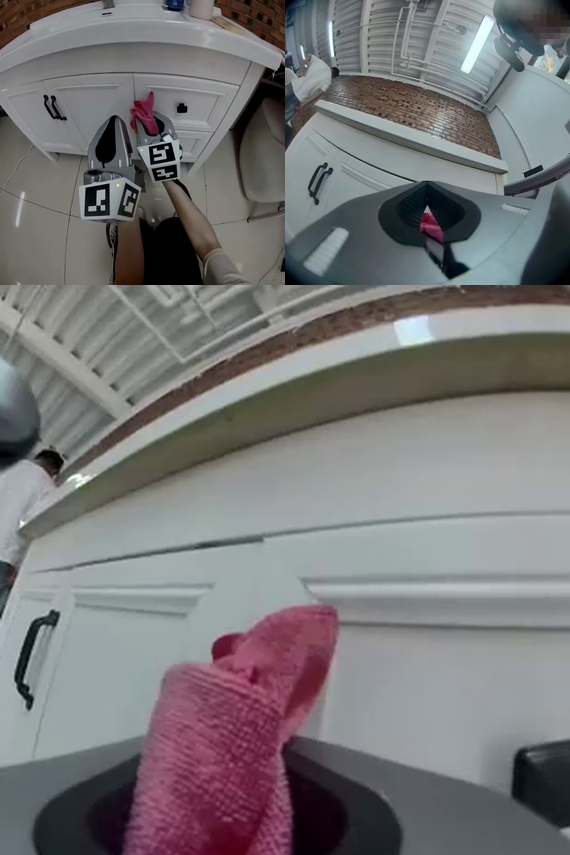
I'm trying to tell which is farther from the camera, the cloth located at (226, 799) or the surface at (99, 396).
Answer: surface at (99, 396)
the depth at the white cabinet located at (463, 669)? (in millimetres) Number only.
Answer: 101
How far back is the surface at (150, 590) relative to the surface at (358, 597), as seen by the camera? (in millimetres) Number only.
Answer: 70
